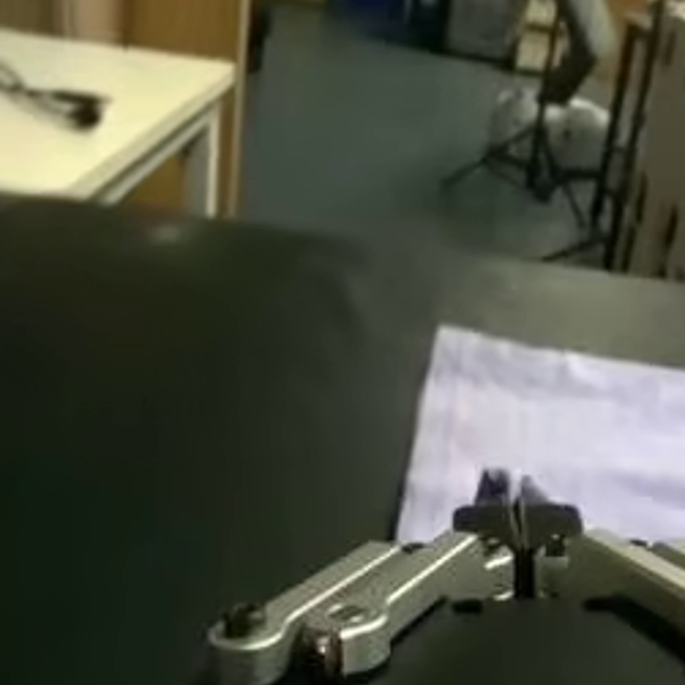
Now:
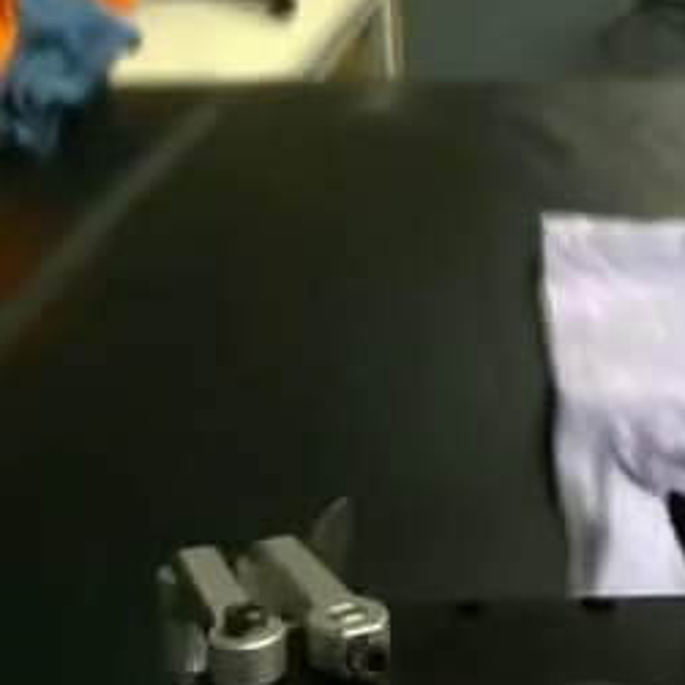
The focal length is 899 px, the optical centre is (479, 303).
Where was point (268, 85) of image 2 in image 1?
[44, 199]
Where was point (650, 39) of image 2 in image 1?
[490, 191]
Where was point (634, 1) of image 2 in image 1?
[478, 154]
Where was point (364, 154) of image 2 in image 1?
[129, 296]
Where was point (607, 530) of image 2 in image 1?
out of view
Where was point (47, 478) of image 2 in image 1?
out of view
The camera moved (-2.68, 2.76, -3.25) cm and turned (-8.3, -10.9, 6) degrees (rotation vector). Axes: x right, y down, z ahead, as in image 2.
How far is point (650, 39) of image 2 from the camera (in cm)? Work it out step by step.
Match in image 1: (490, 191)
Lens distortion: small
With the camera's turn undone = (490, 191) rotated by (8.3, 10.9, -6) degrees = (647, 42)
Shift in x = 647 - 650 = -3 px, too small to triangulate
Depth by eye ~ 322.9 cm
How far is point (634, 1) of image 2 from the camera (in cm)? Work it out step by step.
Match in image 1: (478, 154)
Lens distortion: small
With the camera's turn undone = (478, 154) rotated by (8.3, 10.9, -6) degrees = (630, 4)
Shift in x = 630 - 634 = -4 px, too small to triangulate
Depth by eye ~ 361.8 cm
